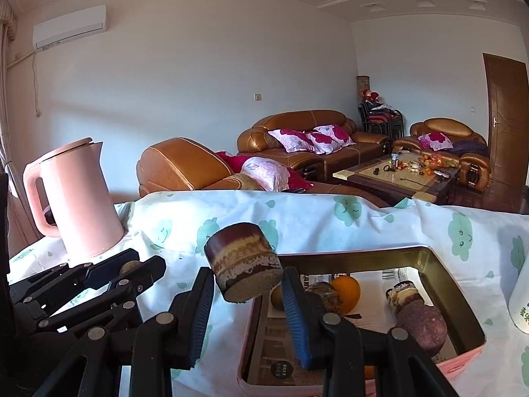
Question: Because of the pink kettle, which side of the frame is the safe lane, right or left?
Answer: Right

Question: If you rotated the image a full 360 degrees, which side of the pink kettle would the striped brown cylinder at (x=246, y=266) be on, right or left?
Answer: Right

